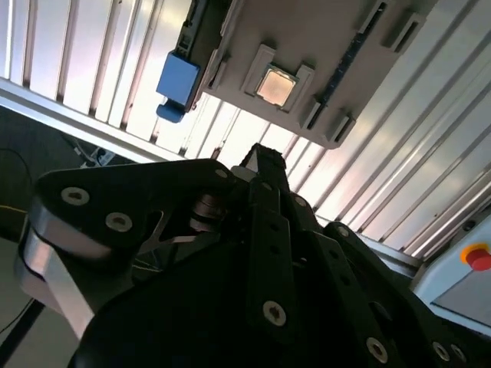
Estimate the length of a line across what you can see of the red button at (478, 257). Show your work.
Physical size ~ 2.8 cm
Edges: (478, 249), (478, 271)
Size in pixels = 271 - 249 = 22 px
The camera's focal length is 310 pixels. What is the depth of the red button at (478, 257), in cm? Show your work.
Distance from the camera = focal length * physical size / size in pixels = 310 * 2.8 / 22 = 39.5 cm
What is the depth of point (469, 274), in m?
0.430
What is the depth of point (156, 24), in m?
0.320
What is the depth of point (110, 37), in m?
0.329
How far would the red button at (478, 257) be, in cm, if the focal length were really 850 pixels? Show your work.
Distance from the camera = focal length * physical size / size in pixels = 850 * 2.8 / 22 = 108.2 cm
